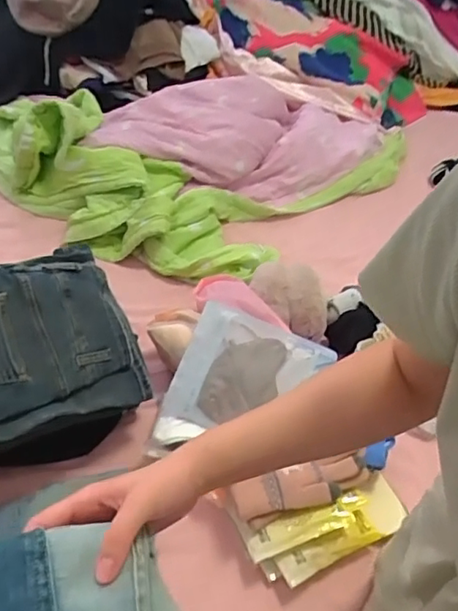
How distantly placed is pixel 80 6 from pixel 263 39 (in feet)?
1.521

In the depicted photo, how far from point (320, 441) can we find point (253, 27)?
1383mm

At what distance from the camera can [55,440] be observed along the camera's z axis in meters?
0.827

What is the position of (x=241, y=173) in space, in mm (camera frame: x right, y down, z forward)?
(27, -280, 1238)

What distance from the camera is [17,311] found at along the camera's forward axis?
720 mm

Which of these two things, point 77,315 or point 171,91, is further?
point 171,91

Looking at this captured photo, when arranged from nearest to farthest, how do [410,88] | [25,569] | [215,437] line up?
[25,569] → [215,437] → [410,88]

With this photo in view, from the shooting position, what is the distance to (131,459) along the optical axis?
82.7cm

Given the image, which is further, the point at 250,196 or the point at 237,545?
the point at 250,196

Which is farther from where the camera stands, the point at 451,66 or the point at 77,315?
the point at 451,66

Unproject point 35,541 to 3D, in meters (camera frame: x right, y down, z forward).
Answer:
(-0.118, 0.143, 0.344)

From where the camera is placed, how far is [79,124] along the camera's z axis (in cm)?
117.1

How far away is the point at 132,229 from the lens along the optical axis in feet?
3.572

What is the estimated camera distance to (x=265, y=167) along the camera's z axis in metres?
1.267

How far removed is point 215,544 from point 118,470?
0.171 metres

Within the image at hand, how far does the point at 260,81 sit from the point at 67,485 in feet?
3.358

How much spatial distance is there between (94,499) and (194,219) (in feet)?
2.680

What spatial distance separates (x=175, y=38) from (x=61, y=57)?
28.6 centimetres

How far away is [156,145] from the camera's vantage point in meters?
1.179

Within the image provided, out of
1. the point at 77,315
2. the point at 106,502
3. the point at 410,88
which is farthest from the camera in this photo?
the point at 410,88

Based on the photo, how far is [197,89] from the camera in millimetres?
1289

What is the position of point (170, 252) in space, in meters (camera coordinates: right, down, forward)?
(-0.111, -0.102, 1.105)

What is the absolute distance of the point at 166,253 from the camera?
109.7 cm
